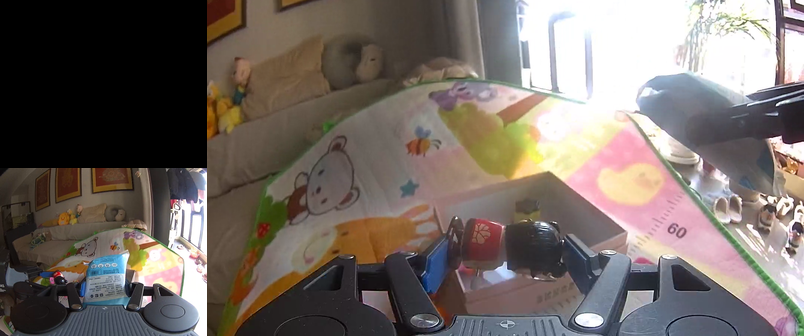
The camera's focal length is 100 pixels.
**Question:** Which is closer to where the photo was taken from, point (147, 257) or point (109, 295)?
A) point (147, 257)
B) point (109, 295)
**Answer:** B

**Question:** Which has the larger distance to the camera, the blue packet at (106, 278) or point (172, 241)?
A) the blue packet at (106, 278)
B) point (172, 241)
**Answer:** B

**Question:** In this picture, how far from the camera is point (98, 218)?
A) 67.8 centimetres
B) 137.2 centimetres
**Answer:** B

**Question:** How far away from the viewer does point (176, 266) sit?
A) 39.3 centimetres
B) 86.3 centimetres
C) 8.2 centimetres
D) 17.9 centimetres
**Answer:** A

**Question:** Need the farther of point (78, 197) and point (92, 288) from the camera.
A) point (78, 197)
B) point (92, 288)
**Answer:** A

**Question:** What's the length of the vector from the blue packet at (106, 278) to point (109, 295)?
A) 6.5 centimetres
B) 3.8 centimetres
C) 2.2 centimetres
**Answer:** C

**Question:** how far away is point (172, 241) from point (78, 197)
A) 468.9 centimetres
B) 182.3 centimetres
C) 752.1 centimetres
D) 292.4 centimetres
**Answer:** B

